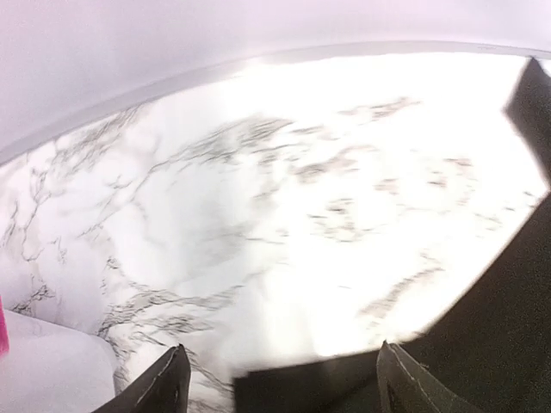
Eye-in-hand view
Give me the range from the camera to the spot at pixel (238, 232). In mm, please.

about 229 mm

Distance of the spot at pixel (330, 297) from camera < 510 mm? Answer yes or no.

yes

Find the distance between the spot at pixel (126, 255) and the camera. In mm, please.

about 222 mm

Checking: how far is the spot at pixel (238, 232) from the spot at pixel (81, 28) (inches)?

about 9.0 in

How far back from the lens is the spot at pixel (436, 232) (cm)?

about 23.1 cm

